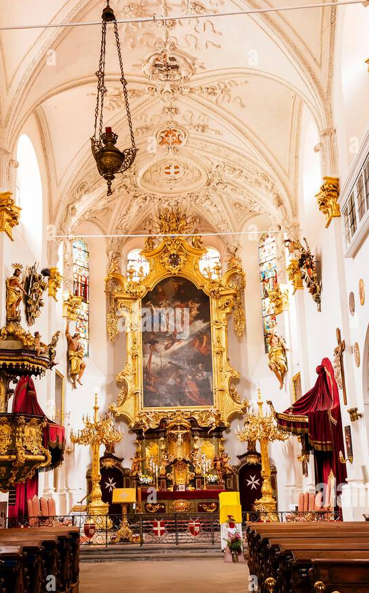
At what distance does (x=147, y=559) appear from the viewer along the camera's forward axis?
12.0 metres

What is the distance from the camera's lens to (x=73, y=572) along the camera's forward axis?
7689 millimetres

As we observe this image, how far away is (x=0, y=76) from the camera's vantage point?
13.0 meters

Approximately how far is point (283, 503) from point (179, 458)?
3.49 meters

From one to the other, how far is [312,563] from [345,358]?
8397mm

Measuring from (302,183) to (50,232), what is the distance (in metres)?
6.84

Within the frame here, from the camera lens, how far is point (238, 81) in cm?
1628

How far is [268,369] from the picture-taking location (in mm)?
21126

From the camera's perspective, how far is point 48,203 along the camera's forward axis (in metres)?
17.3

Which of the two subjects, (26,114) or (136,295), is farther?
(136,295)

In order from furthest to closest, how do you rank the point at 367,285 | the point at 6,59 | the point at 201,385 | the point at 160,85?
the point at 201,385
the point at 160,85
the point at 6,59
the point at 367,285

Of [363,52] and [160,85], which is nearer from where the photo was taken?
[363,52]

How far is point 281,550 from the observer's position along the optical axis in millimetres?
4618

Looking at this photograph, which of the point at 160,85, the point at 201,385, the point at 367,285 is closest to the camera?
the point at 367,285

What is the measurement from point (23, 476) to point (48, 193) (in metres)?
8.77

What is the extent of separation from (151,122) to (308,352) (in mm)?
7775

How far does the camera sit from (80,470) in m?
19.2

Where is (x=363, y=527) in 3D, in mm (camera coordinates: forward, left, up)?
(6738, -1940, -2502)

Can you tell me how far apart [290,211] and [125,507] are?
904cm

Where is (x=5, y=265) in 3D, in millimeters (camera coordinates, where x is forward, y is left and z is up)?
(13258, 3773, 654)

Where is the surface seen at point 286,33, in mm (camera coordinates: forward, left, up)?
(13195, -2010, 5194)

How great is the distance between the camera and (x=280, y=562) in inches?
186

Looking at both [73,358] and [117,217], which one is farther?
[117,217]
